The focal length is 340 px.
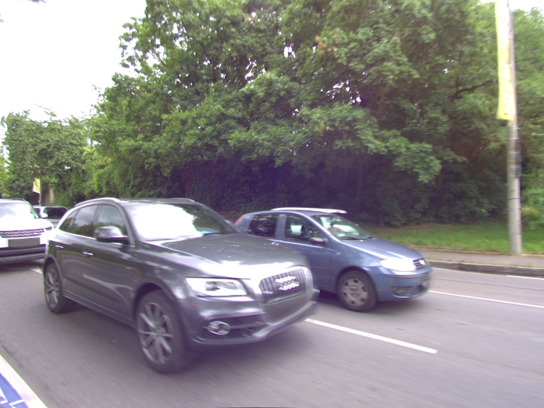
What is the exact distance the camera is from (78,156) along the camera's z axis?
36147mm

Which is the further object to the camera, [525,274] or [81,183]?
[81,183]

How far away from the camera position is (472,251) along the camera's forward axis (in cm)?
1107

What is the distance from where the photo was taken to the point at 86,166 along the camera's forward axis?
36.3 meters

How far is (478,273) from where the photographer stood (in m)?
8.43

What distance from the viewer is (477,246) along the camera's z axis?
11.4 m

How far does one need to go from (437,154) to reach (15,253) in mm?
13978

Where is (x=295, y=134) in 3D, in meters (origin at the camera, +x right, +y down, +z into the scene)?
(0.87, -2.50, 12.65)

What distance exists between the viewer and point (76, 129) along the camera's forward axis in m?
38.5

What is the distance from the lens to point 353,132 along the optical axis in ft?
37.7

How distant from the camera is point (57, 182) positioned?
134ft

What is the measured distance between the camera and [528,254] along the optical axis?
10.3m

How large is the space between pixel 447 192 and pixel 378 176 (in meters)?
3.64

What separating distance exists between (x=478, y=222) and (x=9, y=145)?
135 feet

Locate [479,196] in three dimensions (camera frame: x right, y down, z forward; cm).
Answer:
(1007, -38, 1688)

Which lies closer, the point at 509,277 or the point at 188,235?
the point at 188,235

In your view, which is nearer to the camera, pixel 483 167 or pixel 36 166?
pixel 483 167

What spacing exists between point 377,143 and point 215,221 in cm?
738

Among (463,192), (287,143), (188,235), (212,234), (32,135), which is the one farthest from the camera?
(32,135)

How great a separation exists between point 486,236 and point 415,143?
4604 millimetres

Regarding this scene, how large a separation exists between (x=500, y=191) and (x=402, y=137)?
8.69 metres

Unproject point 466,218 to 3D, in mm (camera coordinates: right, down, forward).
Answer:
(9294, 669, 16623)

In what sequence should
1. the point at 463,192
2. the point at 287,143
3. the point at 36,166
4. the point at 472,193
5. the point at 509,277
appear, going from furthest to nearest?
1. the point at 36,166
2. the point at 463,192
3. the point at 472,193
4. the point at 287,143
5. the point at 509,277
